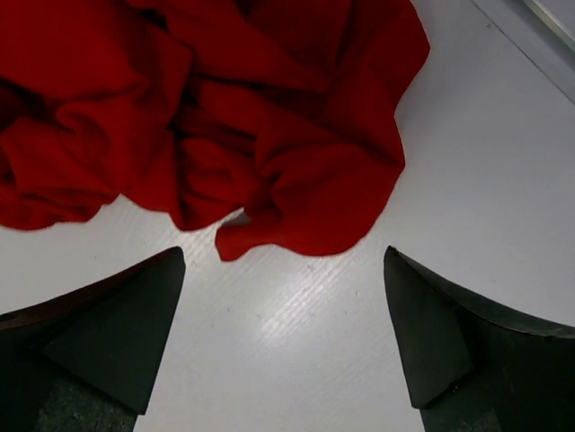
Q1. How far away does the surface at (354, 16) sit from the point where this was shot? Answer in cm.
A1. 17.1

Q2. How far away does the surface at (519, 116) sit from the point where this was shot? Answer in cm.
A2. 18.8

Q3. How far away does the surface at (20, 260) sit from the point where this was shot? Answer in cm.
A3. 26.0

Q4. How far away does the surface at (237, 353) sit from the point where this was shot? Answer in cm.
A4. 26.7

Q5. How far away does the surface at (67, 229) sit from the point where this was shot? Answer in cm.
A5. 24.5

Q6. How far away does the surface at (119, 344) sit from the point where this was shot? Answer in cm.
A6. 9.7

